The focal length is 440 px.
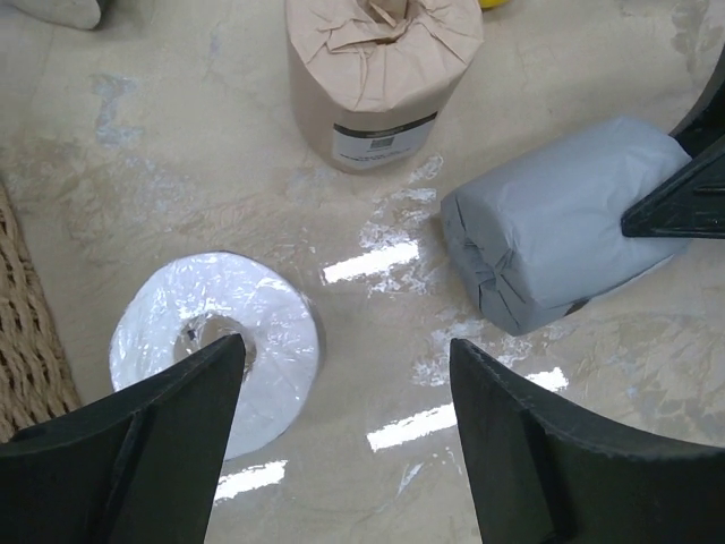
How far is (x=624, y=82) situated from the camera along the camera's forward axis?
1.162 ft

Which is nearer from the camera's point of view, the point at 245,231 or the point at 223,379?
the point at 223,379

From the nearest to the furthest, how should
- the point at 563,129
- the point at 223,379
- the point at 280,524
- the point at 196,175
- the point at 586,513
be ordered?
the point at 586,513 → the point at 223,379 → the point at 280,524 → the point at 196,175 → the point at 563,129

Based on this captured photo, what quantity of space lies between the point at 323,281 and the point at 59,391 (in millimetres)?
185

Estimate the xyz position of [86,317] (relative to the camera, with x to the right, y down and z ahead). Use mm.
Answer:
(-199, 30, 307)

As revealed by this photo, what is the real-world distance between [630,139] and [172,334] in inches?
10.14

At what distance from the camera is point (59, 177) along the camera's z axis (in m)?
0.32

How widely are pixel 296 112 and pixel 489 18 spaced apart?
180 millimetres

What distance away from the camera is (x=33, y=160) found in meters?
0.32

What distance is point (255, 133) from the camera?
32.9 centimetres

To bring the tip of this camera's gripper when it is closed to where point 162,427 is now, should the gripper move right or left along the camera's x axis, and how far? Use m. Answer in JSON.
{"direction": "left", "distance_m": 0.033}

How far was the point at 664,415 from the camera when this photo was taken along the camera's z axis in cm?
32.6

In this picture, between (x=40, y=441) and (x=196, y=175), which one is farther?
(x=196, y=175)

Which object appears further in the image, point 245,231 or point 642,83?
point 642,83

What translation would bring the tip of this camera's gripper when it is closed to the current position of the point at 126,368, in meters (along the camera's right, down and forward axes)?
(-0.106, 0.019, 0.057)

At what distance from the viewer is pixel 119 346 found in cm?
20.6

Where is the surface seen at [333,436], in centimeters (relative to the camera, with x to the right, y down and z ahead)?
(-2.5, 11.3, 30.9)

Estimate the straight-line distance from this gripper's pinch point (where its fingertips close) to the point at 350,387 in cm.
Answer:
17.4

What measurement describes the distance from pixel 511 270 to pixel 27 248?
327mm

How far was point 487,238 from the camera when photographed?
24.4cm

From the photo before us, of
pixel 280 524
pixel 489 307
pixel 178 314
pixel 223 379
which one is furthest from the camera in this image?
pixel 280 524

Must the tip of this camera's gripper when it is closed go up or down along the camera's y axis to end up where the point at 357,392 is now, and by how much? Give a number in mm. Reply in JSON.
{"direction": "down", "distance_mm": 59}

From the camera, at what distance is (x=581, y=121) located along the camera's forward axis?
348mm

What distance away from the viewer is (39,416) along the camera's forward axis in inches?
10.11

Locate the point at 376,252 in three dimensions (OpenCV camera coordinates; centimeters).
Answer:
(0.5, -1.7, 32.6)

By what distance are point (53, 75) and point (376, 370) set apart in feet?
1.06

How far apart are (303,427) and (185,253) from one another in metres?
0.15
